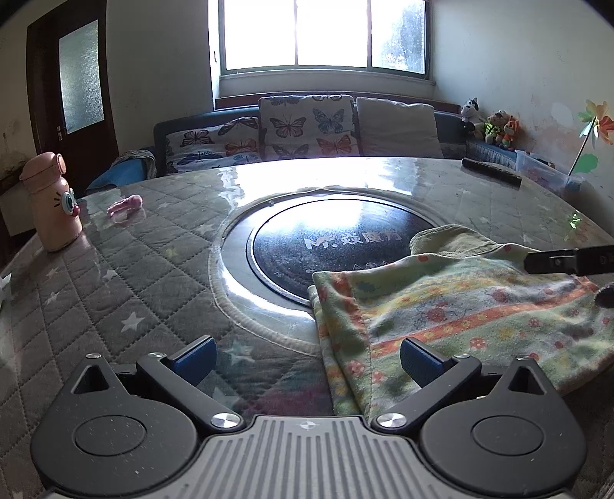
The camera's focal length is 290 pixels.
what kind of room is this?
It looks like a living room, with a table in front of a sofa under a window.
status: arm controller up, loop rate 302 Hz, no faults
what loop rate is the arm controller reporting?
The arm controller is reporting a loop rate of 302 Hz.
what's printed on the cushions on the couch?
butterflies on some of them
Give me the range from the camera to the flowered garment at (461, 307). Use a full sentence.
The camera sees the flowered garment at (461, 307) at a depth of 189 millimetres.
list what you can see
A patterned cloth garment, a pink cup-like container, a small pink item, a dark remote-like object, a sofa with cushions, some plush toys, a pinwheel-like decoration, a window and a door.
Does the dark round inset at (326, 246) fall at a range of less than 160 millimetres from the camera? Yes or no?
no
